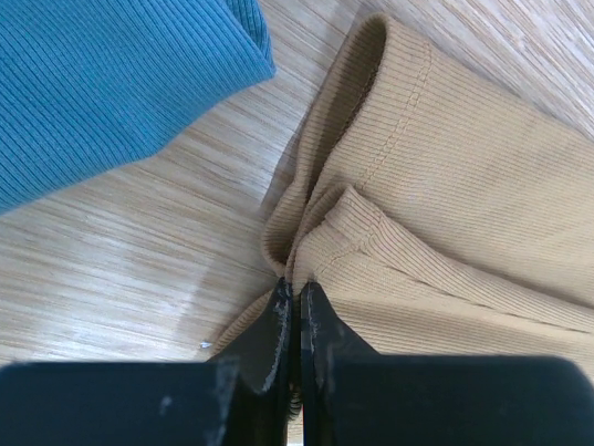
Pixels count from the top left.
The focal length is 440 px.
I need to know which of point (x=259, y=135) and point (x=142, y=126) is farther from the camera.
point (x=259, y=135)
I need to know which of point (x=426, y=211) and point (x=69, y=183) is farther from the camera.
point (x=426, y=211)
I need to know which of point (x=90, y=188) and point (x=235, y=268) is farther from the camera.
point (x=235, y=268)
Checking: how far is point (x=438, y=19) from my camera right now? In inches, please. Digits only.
5.3
